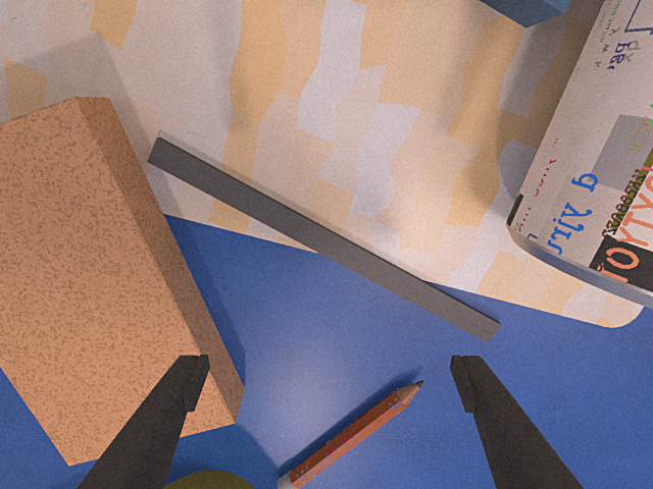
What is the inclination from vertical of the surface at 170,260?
0 deg
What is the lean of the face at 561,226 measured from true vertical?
27 deg
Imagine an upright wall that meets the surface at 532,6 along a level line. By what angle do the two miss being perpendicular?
90 deg
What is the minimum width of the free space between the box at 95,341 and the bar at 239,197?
0.4 cm
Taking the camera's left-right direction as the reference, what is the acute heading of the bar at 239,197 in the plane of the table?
30 deg
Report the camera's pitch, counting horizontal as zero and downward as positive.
71 deg
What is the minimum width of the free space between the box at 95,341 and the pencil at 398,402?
5.1 cm
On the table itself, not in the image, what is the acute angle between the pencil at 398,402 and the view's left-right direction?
45 deg
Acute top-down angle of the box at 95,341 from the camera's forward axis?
18 deg
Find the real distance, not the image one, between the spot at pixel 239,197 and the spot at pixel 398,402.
12.2 cm
